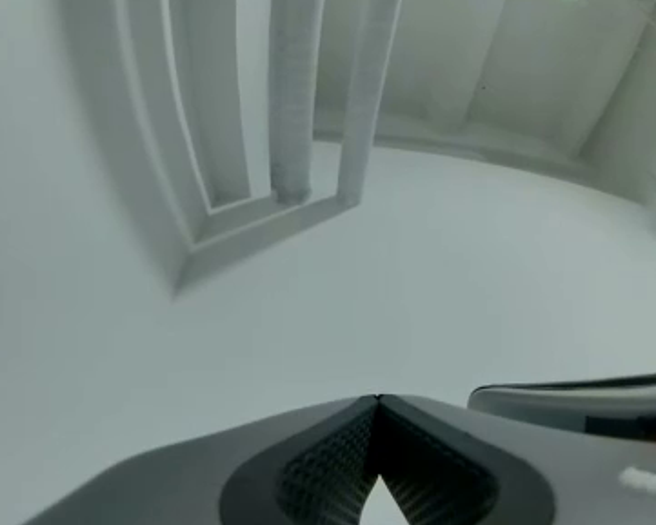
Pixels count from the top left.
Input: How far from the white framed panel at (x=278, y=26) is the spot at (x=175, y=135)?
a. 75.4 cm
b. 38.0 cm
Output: b. 38.0 cm
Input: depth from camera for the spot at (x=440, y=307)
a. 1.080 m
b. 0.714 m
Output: b. 0.714 m
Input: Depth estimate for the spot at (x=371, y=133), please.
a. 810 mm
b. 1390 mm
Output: a. 810 mm
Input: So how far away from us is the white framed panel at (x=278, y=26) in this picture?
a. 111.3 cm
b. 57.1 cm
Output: b. 57.1 cm
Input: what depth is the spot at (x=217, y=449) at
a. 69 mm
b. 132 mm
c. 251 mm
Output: a. 69 mm
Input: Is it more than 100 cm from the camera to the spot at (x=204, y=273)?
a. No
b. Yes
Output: a. No
